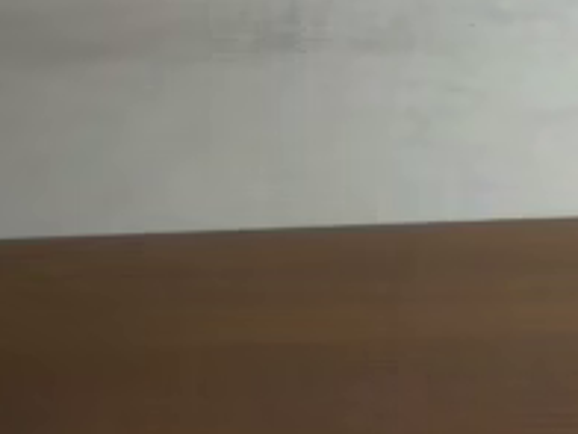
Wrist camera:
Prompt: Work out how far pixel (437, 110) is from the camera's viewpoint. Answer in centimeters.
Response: about 60.2 cm

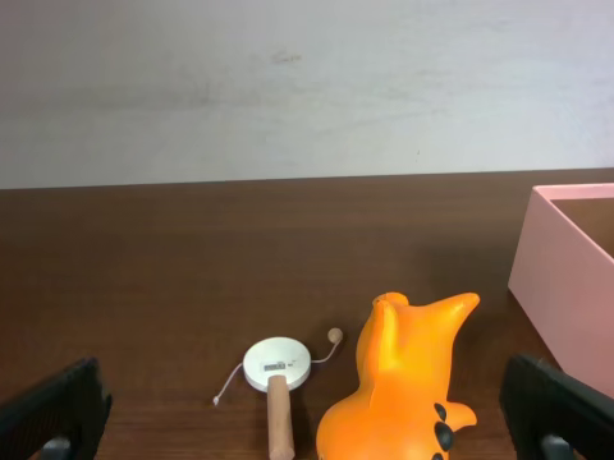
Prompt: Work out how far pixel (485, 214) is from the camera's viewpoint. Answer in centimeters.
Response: about 50.4 cm

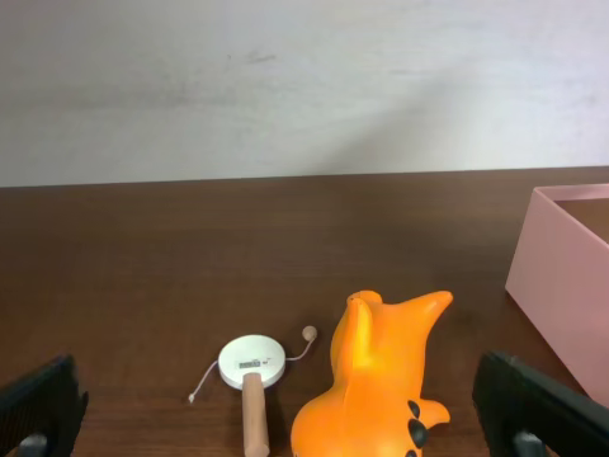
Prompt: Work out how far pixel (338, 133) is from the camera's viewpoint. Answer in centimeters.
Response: about 59.6 cm

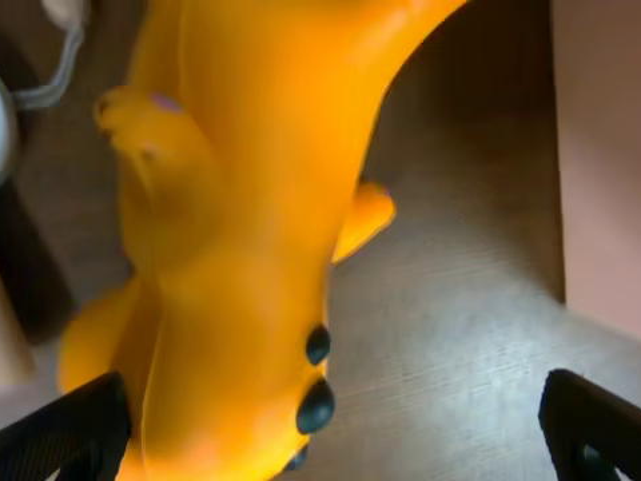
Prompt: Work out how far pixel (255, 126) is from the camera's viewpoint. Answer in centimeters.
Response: about 8.7 cm

